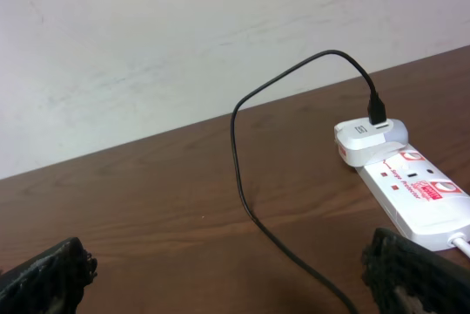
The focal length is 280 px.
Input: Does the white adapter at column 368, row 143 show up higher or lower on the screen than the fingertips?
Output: higher
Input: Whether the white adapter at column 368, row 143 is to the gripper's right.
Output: yep
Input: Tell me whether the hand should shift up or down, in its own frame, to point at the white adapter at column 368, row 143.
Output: down
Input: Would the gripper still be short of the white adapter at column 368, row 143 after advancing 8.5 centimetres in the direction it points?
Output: yep
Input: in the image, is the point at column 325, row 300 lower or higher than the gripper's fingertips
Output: lower
